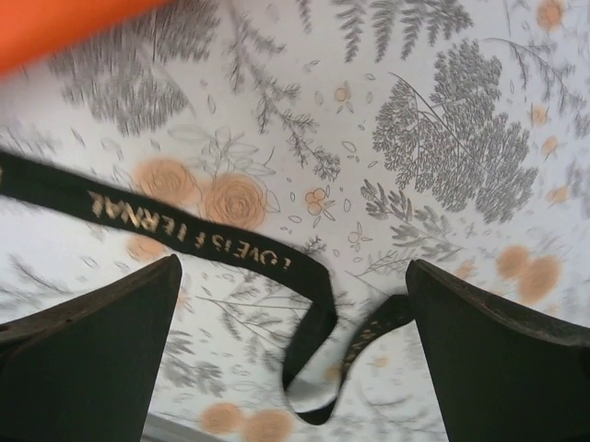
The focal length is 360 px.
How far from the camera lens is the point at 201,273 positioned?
22.5 centimetres

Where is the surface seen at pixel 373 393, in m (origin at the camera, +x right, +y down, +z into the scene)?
(0.064, 0.146, 0.301)

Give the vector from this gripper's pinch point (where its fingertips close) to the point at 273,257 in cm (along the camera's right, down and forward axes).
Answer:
(-1.3, 0.5, 8.6)

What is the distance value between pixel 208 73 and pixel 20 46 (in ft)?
0.274

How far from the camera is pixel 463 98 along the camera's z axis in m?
0.245

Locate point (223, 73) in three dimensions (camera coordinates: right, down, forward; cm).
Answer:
(-4.0, -8.0, 19.6)

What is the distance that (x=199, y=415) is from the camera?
0.839 feet

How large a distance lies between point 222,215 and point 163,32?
4.00 inches

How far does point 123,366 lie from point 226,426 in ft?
0.648

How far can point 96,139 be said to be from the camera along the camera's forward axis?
187 millimetres

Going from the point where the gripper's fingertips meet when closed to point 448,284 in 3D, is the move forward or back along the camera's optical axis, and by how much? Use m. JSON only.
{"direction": "back", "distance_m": 0.037}

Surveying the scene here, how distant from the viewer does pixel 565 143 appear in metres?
0.284

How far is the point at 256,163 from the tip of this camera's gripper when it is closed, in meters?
0.087

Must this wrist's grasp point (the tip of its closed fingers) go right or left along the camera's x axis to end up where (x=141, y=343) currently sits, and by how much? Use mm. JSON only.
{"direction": "left", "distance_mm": 47}

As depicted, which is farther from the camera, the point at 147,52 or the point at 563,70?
the point at 563,70

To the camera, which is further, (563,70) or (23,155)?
(563,70)

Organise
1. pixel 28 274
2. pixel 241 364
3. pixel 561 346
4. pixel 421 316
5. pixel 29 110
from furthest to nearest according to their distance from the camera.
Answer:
pixel 241 364
pixel 28 274
pixel 29 110
pixel 421 316
pixel 561 346

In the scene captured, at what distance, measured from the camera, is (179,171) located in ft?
0.669

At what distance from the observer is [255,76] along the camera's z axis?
0.661 ft

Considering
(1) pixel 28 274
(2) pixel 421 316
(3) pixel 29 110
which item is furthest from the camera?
(1) pixel 28 274

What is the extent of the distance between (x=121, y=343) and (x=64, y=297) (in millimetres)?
134

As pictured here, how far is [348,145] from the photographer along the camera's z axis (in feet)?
0.754

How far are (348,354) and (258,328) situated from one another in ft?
0.253

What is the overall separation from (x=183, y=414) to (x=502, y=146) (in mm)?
301

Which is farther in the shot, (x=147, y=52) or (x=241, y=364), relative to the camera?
(x=241, y=364)

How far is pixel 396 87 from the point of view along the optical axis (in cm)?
22.8

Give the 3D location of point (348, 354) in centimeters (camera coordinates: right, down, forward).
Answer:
(3.9, 10.4, 27.7)
